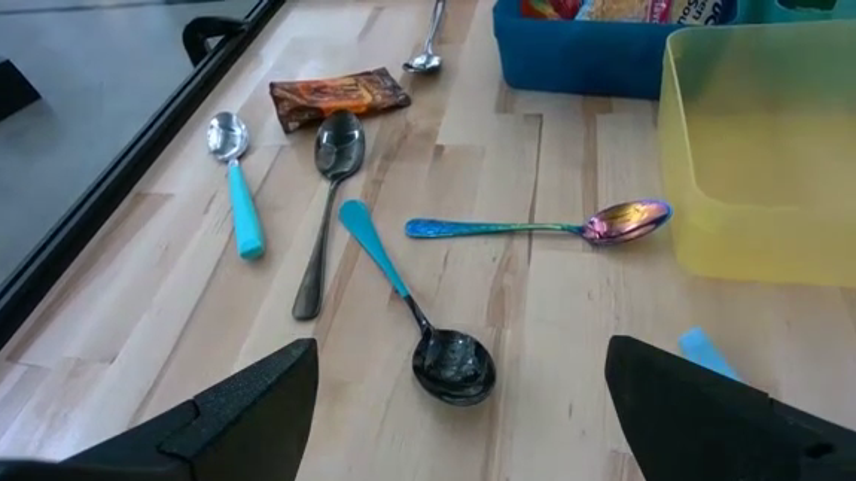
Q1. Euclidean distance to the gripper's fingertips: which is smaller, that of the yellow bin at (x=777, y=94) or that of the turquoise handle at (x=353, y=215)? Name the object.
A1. the turquoise handle

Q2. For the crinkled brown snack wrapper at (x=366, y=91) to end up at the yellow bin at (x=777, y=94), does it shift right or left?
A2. right

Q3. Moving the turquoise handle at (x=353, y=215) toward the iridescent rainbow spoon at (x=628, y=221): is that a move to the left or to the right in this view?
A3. right

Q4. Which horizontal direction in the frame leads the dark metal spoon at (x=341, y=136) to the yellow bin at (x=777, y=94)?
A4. right

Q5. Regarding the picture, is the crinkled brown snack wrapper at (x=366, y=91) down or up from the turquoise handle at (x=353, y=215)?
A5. up

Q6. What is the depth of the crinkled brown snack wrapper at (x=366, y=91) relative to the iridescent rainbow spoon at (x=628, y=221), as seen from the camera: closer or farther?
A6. farther

